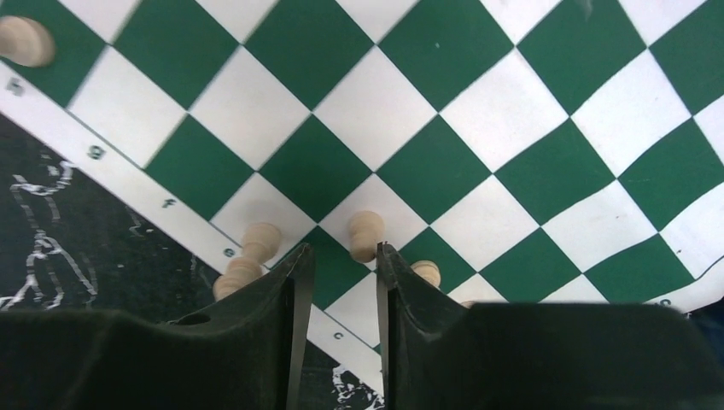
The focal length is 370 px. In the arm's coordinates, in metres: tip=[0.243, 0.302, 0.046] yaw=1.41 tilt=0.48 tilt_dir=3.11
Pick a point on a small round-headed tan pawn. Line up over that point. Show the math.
Small round-headed tan pawn: pixel (365, 226)
Going straight down, the gripper lands at: (348, 227)
Offset right in the image: about 0.008 m
Offset up in the image: about 0.001 m
Image right, in the arm's axes = (cos(yaw), sin(yaw)) = (cos(1.41), sin(1.41)) = (0.160, 0.987)
Image up, in the arm's axes = (-sin(yaw), cos(yaw)) = (-0.987, 0.160)
Move = offset right * image right + offset up * image up = 0.008 * (0.160, 0.987) + 0.001 * (-0.987, 0.160) = (0.000, 0.008) m
Target = tip + move = (0.243, 0.302) + (0.000, 0.008) = (0.243, 0.310) m
Distance to move = sqrt(0.000^2 + 0.008^2) = 0.008 m
Lined up before the move (within 0.02 m)? 0.008 < 0.02, so yes
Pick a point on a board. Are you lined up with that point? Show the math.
Board: pixel (509, 123)
Going straight down, the gripper lands at: (348, 227)
Offset right in the image: about 0.067 m
Offset up in the image: about 0.047 m
Image right, in the arm's axes = (cos(yaw), sin(yaw)) = (cos(1.41), sin(1.41)) = (0.160, 0.987)
Image up, in the arm's axes = (-sin(yaw), cos(yaw)) = (-0.987, 0.160)
Move = offset right * image right + offset up * image up = 0.067 * (0.160, 0.987) + 0.047 * (-0.987, 0.160) = (-0.036, 0.074) m
Target = tip + move = (0.243, 0.302) + (-0.036, 0.074) = (0.207, 0.376) m
Distance to move = sqrt((-0.036)^2 + 0.074^2) = 0.082 m
Lined up (within 0.02 m)? 0.082 >= 0.02, so no
